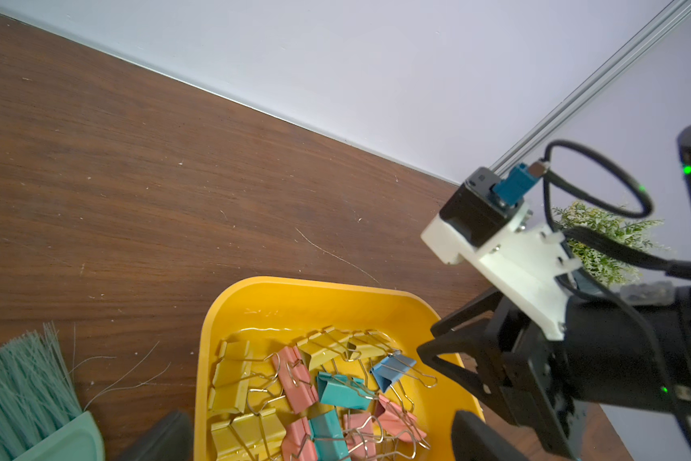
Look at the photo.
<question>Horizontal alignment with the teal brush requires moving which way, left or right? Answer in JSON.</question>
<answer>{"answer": "left"}</answer>
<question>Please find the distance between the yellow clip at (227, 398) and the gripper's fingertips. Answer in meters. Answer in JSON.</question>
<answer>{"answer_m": 0.146}</answer>
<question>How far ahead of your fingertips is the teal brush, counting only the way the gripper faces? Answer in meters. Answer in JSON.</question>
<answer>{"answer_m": 0.039}</answer>
